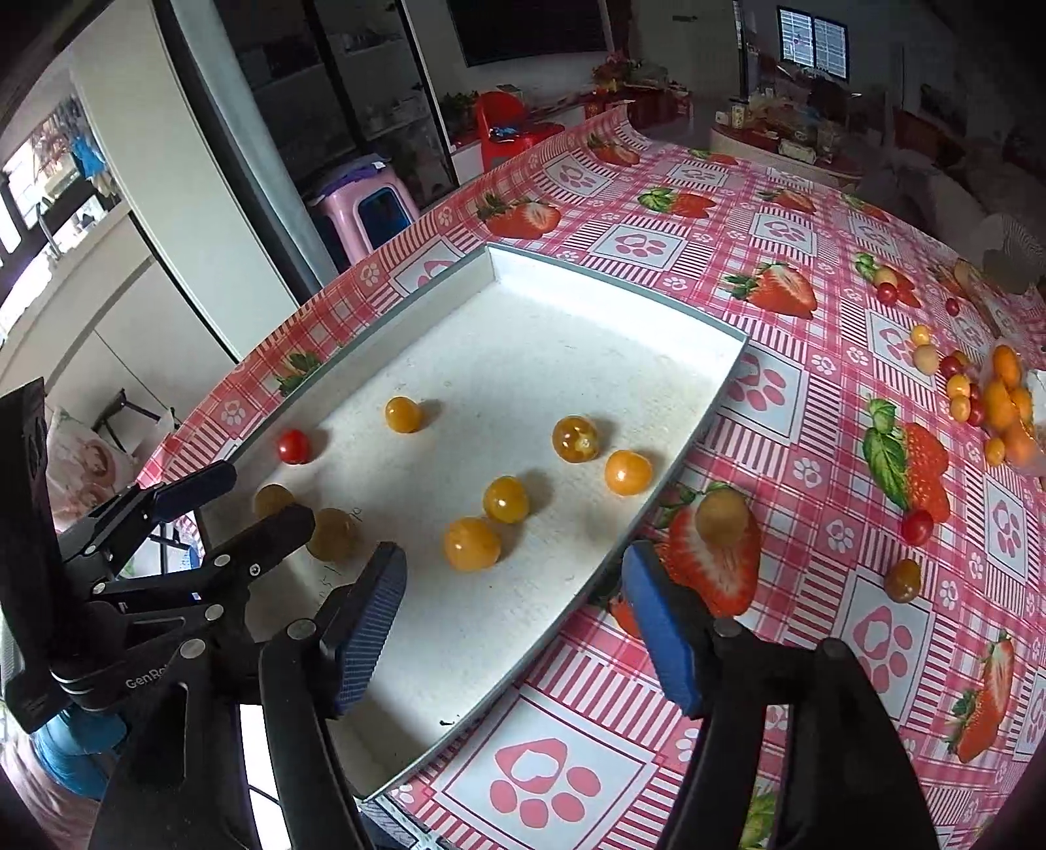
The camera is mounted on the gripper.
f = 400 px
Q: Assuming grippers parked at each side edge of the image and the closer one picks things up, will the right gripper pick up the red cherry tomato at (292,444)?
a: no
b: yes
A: a
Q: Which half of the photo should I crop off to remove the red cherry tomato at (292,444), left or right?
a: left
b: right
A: a
